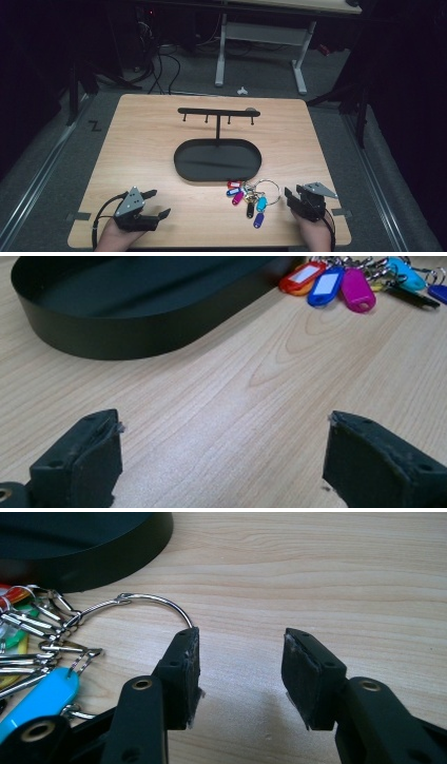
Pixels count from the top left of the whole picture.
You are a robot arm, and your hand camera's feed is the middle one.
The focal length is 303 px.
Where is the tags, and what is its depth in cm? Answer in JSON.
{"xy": [344, 284], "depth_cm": 26.1}
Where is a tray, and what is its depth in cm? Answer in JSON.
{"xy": [108, 335], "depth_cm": 18.5}
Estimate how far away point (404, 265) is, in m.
0.28
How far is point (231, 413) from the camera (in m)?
0.17
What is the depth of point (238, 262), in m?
0.30
